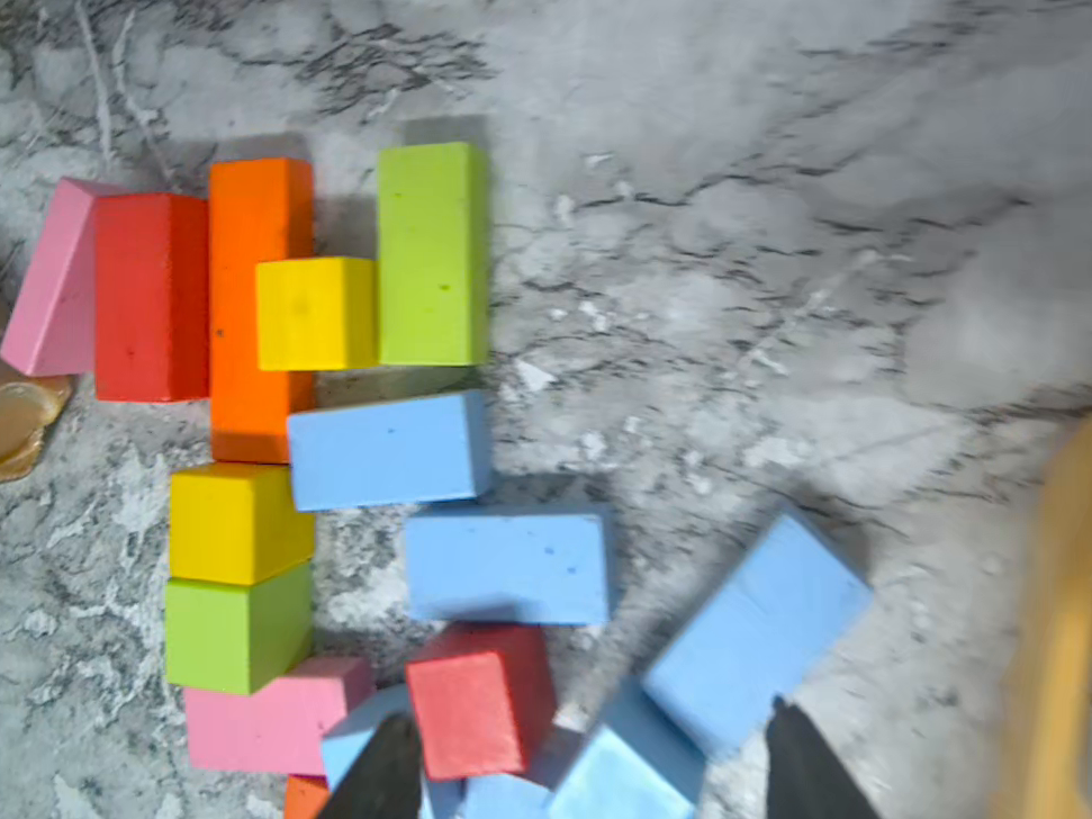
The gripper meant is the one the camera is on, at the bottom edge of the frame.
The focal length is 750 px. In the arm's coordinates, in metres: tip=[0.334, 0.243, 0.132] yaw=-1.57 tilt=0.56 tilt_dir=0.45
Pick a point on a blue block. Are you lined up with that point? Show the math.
Blue block: pixel (791, 601)
Spot straight below the gripper: (715, 542)
Gap right in the image ≈ 0.021 m
Gap up in the image ≈ -0.010 m
Image right, in the arm's axes = (cos(yaw), sin(yaw)) = (cos(-1.57), sin(-1.57)) = (0.001, -1.000)
Image up, in the arm's axes = (-sin(yaw), cos(yaw)) = (1.000, 0.001)
Move = gap right × image right + gap up × image up = 0.021 × (0.001, -1.000) + (-0.010) × (1.000, 0.001) = (-0.010, -0.021) m
New position = tip + move = (0.334, 0.243) + (-0.010, -0.021) = (0.324, 0.222) m
Distance to move = √((-0.010)² + (-0.021)²) = 0.023 m
Lined up (within 0.02 m)? 0.023 ≥ 0.02, so no
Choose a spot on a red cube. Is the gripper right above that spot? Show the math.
Red cube: pixel (476, 676)
Spot straight below the gripper: (715, 542)
Gap right in the image ≈ -0.060 m
Gap up in the image ≈ -0.032 m
Image right, in the arm's axes = (cos(yaw), sin(yaw)) = (cos(-1.57), sin(-1.57)) = (0.001, -1.000)
Image up, in the arm's axes = (-sin(yaw), cos(yaw)) = (1.000, 0.001)
Move = gap right × image right + gap up × image up = -0.060 × (0.001, -1.000) + (-0.032) × (1.000, 0.001) = (-0.032, 0.060) m
New position = tip + move = (0.334, 0.243) + (-0.032, 0.060) = (0.302, 0.303) m
Distance to move = √((-0.032)² + 0.060²) = 0.068 m
Lined up (within 0.02 m)? 0.068 ≥ 0.02, so no
